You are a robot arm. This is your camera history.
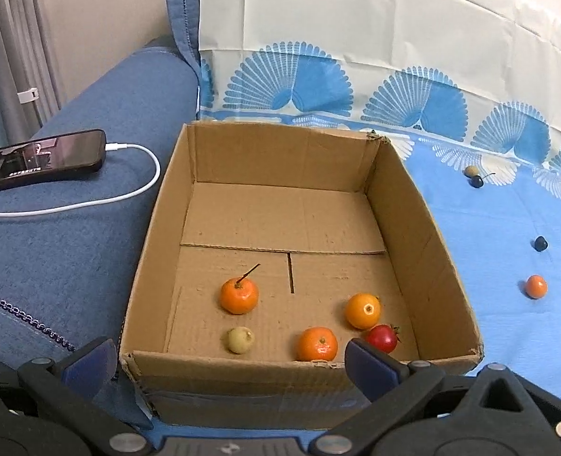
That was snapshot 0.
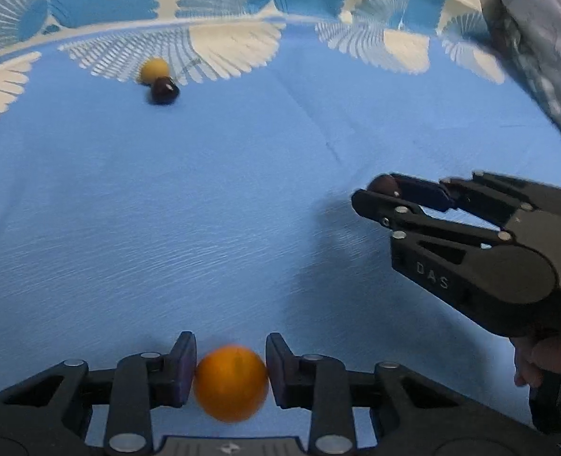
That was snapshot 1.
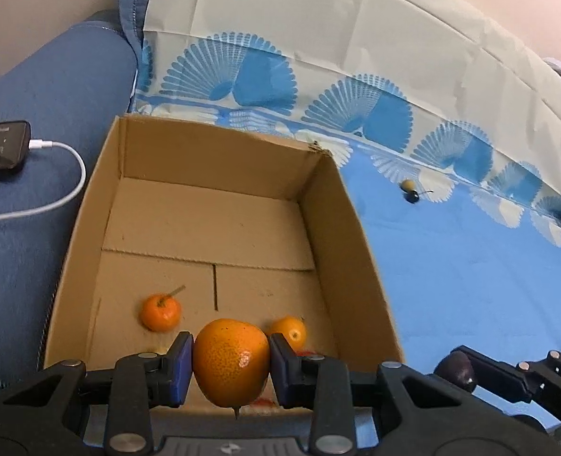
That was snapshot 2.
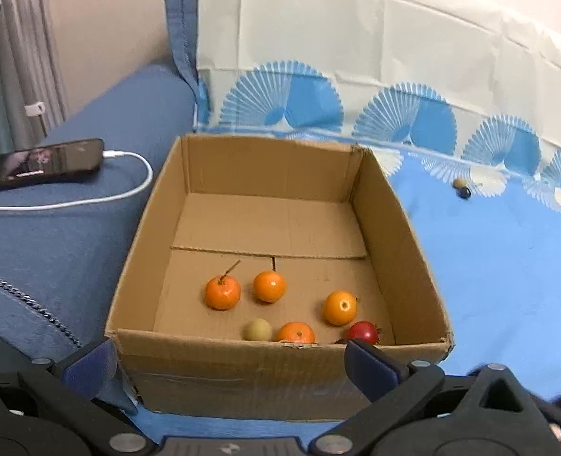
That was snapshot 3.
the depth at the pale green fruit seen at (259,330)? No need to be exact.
35 cm
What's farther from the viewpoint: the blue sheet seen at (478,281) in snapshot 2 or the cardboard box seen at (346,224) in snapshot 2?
the blue sheet
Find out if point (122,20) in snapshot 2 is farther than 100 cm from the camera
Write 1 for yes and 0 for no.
0
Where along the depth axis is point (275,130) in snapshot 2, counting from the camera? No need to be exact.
71 cm
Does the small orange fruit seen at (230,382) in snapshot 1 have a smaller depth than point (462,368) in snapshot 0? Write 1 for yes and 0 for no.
1
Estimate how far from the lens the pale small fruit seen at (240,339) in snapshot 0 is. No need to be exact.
31 cm
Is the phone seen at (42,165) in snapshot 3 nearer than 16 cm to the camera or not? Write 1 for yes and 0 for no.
0
